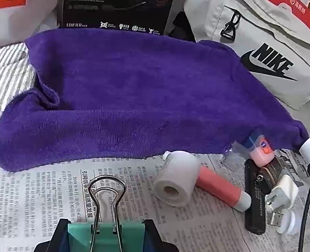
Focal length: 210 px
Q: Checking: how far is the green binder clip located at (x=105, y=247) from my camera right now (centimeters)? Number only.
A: 9.4
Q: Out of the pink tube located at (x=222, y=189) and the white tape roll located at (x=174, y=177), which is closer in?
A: white tape roll
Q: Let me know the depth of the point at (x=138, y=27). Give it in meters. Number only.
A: 0.408
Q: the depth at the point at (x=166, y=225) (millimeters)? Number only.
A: 139
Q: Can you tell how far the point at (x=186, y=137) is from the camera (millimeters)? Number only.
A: 184
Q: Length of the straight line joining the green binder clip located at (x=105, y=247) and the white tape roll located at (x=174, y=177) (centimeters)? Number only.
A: 6.6
